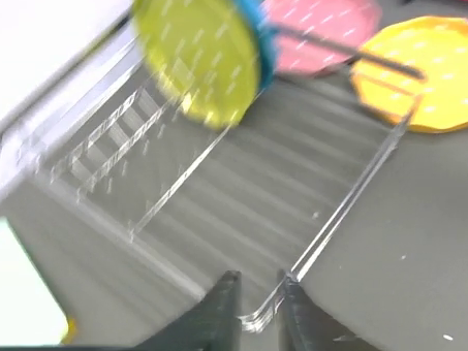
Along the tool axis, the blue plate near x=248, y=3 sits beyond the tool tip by 0.354 m.
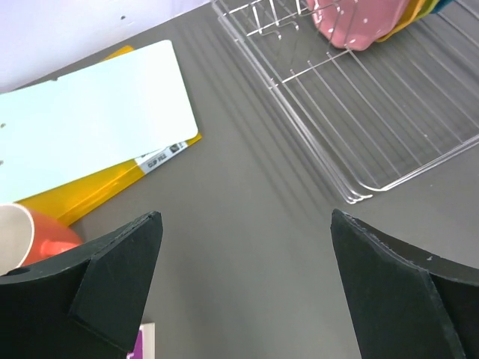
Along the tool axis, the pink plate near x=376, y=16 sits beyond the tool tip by 0.307 m.
